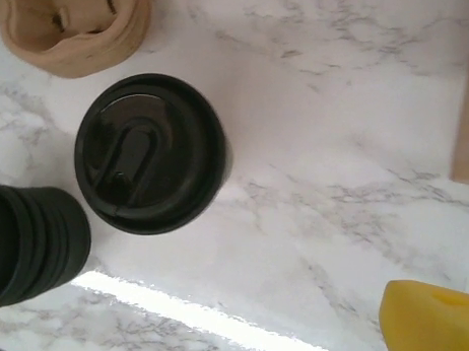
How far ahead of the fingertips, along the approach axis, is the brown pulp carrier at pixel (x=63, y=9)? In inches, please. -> 10.6
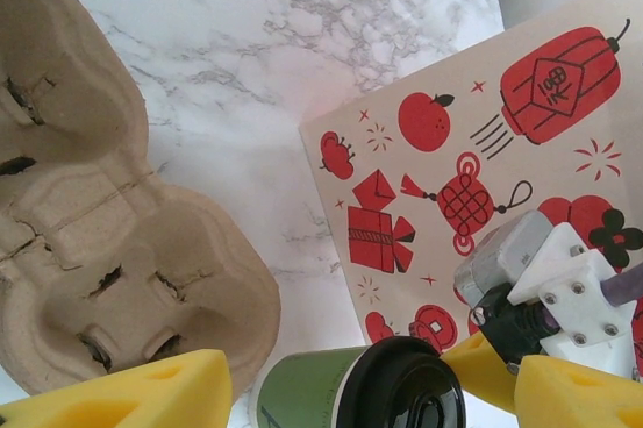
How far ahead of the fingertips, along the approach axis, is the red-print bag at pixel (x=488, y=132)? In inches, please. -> 7.4
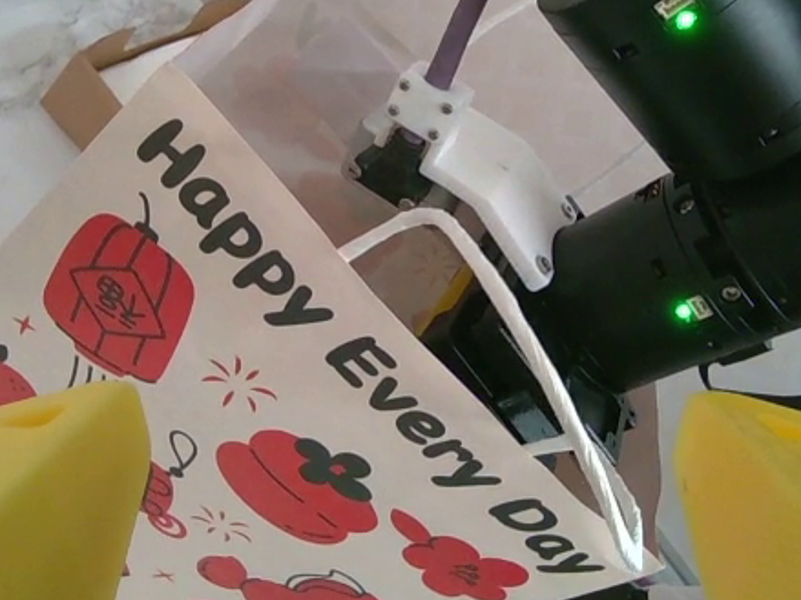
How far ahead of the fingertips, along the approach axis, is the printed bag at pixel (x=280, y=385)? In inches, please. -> 3.4
